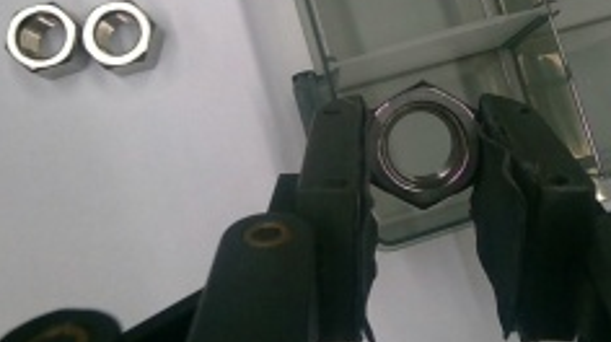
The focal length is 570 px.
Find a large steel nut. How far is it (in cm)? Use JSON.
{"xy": [42, 34], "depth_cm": 18.3}
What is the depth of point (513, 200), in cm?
8.1
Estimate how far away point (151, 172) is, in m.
0.182
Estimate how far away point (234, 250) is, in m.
0.067
